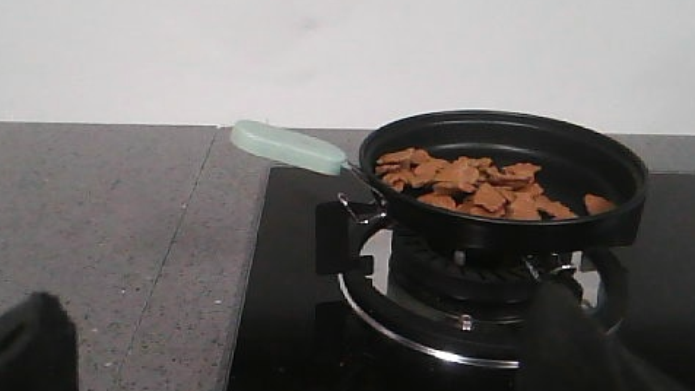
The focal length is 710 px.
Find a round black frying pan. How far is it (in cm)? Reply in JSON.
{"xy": [581, 161], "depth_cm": 46.8}
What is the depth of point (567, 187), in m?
0.458
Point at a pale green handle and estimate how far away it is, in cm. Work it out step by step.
Position in the image: (289, 146)
Opposite edges: (231, 131), (346, 163)
Apparent span = √((346 − 231)² + (163 − 131)²) = 119 px
Real span ≈ 6.5 cm
Distance from the camera = focal length × real span ÷ apparent span = 710 × 6.5 ÷ 119 = 38.8 cm
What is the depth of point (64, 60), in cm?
69.0
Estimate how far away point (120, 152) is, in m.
0.656
